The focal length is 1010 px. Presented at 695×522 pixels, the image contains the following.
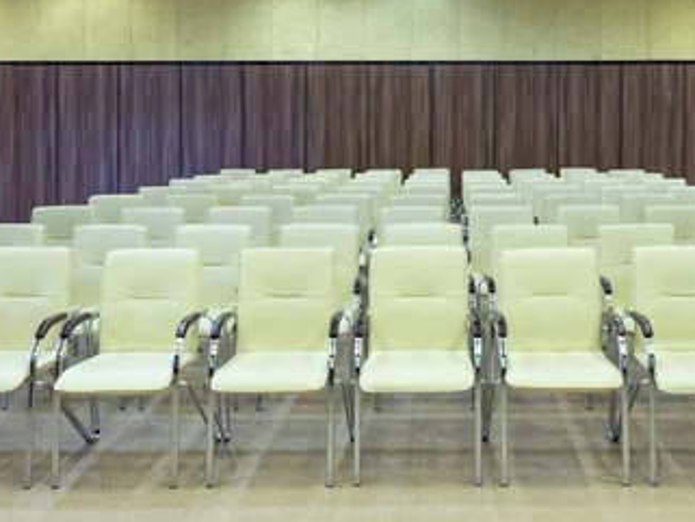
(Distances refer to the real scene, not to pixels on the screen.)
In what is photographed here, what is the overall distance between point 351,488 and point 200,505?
2.13 feet

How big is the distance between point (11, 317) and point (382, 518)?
91.2 inches

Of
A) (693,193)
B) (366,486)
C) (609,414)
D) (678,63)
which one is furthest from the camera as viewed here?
(678,63)

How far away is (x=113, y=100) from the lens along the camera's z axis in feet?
50.9

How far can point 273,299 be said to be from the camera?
16.8 ft

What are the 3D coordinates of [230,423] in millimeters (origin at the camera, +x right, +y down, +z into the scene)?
(-628, 877, 5482)

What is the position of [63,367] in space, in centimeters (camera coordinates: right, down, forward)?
(-136, 51, 496)

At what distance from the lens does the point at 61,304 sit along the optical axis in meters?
5.20

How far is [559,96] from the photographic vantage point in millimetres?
15222

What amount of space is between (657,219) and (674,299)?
2.40 metres

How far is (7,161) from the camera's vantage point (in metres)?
15.6

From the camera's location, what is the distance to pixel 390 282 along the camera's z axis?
5.07m

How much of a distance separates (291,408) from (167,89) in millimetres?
10578

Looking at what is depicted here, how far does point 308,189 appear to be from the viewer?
965 cm

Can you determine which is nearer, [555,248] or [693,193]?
[555,248]

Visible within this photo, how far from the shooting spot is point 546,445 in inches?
194

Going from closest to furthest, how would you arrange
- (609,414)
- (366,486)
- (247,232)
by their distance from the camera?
(366,486) < (609,414) < (247,232)

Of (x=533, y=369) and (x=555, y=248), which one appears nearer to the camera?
(x=533, y=369)

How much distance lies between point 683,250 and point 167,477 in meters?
2.73

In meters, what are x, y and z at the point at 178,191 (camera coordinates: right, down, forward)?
(-1.67, -0.69, 10.19)

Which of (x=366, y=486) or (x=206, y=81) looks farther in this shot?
(x=206, y=81)

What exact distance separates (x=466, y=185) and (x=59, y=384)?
281 inches

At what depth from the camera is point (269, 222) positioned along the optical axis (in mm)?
7404
